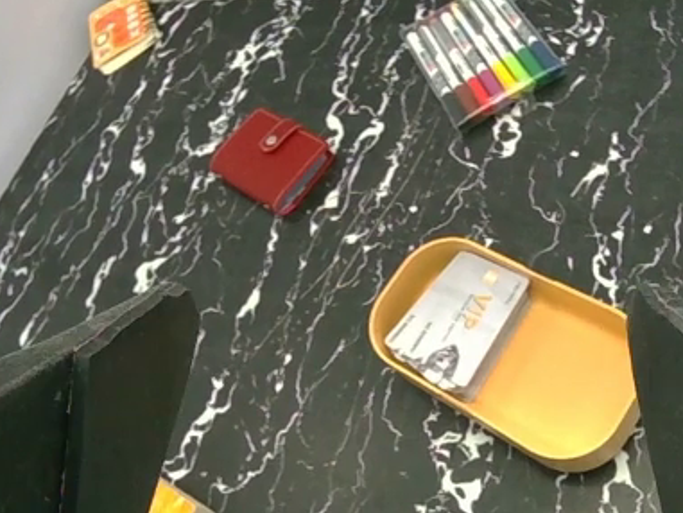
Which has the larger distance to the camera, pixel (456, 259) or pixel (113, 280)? Pixel (113, 280)
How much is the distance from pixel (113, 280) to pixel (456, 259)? 35.0 cm
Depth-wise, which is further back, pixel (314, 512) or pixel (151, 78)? Pixel (151, 78)
